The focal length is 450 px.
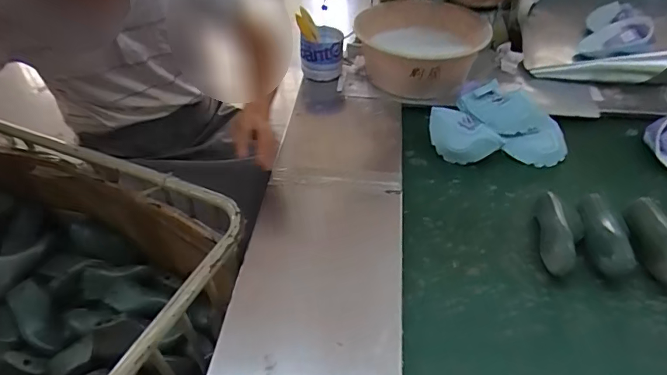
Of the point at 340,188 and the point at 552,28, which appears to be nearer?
the point at 340,188

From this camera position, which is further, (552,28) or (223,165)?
(552,28)

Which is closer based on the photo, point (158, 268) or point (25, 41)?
point (25, 41)

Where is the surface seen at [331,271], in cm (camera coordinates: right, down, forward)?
(-0.3, 13.1, 70.7)

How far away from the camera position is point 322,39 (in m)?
1.038

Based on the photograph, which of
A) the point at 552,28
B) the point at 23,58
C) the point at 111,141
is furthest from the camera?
the point at 552,28

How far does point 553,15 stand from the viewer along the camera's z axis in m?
1.237

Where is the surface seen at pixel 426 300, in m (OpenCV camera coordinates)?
(0.139, 0.169, 0.678)

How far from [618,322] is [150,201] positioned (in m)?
0.802

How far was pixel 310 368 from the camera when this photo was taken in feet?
1.927

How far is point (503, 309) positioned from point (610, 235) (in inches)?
8.35

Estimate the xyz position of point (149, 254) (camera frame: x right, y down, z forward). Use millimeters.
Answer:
(-409, 150, 1012)

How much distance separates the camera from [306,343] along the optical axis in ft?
2.015

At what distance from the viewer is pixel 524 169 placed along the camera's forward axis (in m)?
0.880

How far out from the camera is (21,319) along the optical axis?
3.125 ft

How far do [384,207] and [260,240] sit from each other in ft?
0.721

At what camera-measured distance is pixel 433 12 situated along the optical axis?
3.489ft

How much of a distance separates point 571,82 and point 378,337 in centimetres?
79.1

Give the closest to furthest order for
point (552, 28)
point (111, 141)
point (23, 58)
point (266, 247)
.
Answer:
point (266, 247) < point (23, 58) < point (111, 141) < point (552, 28)

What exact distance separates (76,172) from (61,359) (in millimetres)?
375

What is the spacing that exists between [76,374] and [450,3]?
3.672 feet

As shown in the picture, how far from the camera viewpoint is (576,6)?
1.251 m

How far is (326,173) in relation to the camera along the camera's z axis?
85.6 cm
